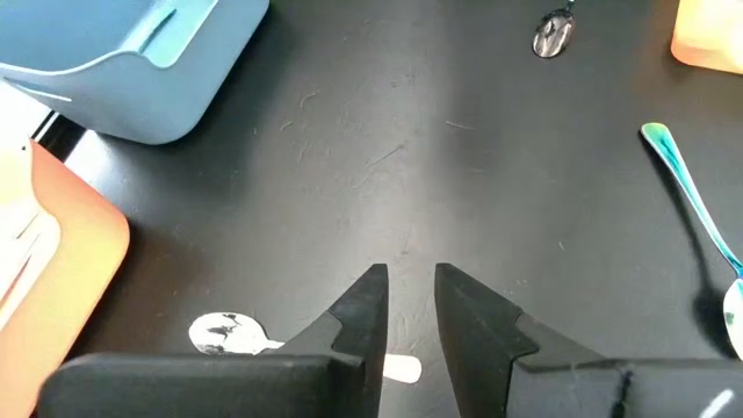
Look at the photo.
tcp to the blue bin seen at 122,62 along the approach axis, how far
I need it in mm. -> 204 millimeters.
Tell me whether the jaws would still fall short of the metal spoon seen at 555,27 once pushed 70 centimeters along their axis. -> No.
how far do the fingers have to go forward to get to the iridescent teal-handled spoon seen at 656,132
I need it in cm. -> 22.6 centimeters.
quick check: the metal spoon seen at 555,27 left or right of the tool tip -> Right.
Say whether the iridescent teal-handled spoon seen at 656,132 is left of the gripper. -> No.
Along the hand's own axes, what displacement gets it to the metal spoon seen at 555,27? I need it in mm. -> 170 millimeters to the right; 103 millimeters up; 319 millimeters forward.
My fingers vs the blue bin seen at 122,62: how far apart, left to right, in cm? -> 20.1 centimeters to the left.
